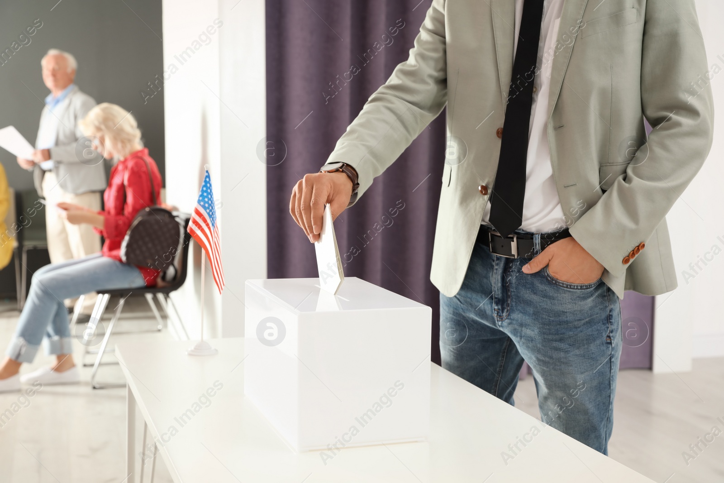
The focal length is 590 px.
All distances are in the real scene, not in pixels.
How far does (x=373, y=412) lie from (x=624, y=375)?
272cm

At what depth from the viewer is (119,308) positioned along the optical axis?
113 inches

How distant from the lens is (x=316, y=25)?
2195 millimetres

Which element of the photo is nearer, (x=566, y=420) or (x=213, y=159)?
(x=566, y=420)

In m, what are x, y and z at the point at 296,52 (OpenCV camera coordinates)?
(-0.25, -0.71, 2.21)

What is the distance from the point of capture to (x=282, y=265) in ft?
7.61

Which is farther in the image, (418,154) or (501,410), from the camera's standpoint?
(418,154)

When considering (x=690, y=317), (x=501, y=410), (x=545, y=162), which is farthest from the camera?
(x=690, y=317)

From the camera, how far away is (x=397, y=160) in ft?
7.68

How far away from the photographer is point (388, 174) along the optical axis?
235 centimetres

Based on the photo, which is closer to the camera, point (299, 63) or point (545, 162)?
point (545, 162)

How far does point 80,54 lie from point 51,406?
3127mm

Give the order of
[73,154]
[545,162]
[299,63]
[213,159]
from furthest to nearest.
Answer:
[73,154] → [213,159] → [299,63] → [545,162]

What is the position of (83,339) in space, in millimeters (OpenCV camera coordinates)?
(-1706, 601, 3611)

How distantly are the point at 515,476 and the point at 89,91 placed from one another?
4.86 m

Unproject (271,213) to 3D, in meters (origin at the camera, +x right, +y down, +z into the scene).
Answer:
(-0.35, -0.11, 2.30)

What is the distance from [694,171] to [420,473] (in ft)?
2.14

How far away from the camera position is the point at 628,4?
3.08 feet

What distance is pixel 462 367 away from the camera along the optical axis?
45.2 inches

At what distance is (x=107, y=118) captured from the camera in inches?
131

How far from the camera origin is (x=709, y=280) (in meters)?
3.32

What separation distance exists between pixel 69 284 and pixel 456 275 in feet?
7.52

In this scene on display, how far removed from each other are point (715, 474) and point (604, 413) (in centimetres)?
131
